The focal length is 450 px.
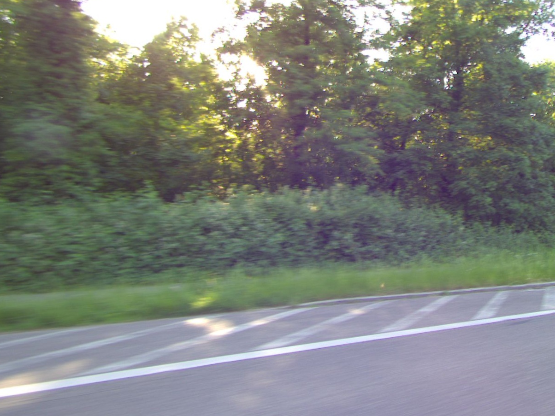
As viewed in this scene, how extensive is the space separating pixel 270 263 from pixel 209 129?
11.5 meters

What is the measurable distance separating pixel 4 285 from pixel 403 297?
28.1ft

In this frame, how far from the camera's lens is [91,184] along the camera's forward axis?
16080 millimetres

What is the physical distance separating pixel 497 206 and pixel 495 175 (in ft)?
6.37

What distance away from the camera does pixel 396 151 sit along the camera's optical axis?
2386 centimetres

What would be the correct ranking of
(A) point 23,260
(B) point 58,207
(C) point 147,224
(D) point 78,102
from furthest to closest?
(D) point 78,102 → (B) point 58,207 → (C) point 147,224 → (A) point 23,260

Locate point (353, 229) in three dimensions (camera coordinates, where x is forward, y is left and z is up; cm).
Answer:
(1457, -248, -67)

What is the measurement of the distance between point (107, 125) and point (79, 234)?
511 cm

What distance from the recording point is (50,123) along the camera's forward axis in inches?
615

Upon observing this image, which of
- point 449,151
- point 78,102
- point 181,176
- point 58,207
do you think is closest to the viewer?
point 58,207

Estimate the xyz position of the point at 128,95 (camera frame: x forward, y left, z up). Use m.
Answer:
(20.03, 6.08, 4.51)

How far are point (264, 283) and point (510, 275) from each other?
21.7 ft

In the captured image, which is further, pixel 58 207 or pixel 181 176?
pixel 181 176

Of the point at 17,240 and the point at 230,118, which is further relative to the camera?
the point at 230,118

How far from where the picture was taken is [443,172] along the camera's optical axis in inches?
883

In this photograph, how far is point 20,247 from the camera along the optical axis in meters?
11.4

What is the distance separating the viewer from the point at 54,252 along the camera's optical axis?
11377 millimetres

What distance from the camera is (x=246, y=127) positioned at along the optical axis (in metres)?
24.0

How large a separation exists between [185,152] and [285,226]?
19.7 ft

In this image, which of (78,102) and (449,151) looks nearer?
(78,102)

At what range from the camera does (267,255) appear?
44.1 feet

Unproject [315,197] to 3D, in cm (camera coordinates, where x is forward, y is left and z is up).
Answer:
(1625, -139, 37)

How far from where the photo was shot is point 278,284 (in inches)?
373
